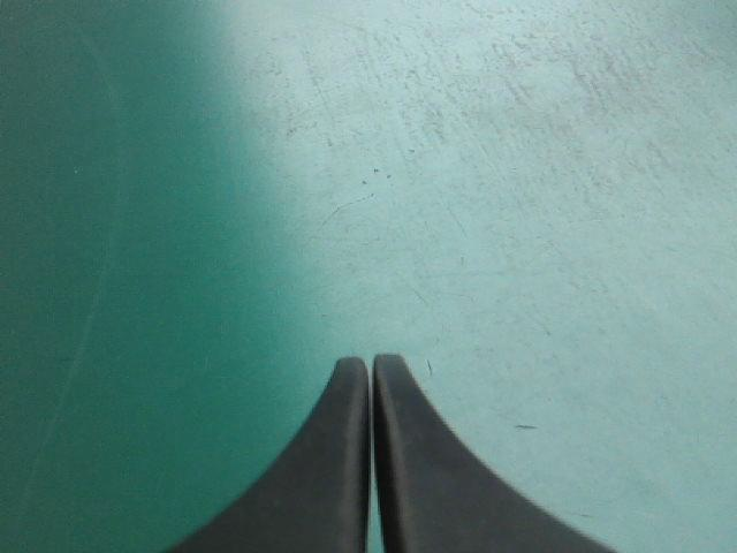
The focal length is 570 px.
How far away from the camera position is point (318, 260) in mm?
334

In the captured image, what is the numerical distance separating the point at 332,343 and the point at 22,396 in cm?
16.2

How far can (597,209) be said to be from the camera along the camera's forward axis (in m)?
0.339

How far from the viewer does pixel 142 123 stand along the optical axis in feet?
1.434

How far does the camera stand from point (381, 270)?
32.5 centimetres

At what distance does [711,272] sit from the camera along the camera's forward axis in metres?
0.303

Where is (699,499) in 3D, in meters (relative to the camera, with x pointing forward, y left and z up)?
(0.235, -0.137, -0.103)

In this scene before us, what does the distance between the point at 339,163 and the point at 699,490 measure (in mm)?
267

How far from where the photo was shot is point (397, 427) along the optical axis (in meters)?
0.087

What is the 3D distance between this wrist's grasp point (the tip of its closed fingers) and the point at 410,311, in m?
0.187

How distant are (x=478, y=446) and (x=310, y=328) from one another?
0.341ft

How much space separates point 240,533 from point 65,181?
40.1 centimetres

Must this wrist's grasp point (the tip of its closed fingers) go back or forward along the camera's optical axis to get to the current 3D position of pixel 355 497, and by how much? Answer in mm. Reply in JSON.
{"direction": "back", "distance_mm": 50}

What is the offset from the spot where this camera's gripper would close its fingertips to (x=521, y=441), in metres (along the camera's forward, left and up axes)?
(0.137, -0.069, -0.055)

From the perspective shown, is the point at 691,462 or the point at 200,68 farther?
the point at 200,68

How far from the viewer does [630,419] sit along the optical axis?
0.258m

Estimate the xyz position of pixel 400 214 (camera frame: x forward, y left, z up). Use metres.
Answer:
(0.351, -0.022, 0.021)

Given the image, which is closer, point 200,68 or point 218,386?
point 218,386

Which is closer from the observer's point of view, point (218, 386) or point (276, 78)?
point (218, 386)

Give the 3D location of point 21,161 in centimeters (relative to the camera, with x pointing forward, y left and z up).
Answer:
(42.2, 25.1, 6.3)

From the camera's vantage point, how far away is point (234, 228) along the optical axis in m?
0.357

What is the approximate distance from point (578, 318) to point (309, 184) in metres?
0.185

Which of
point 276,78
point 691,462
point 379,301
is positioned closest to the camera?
point 691,462

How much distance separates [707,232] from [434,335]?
0.545 ft

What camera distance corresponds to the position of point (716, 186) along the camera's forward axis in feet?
1.120

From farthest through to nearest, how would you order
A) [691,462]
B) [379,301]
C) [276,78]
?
[276,78] > [379,301] > [691,462]

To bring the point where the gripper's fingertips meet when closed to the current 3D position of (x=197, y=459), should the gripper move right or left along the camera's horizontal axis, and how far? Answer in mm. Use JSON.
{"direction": "left", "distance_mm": 79}
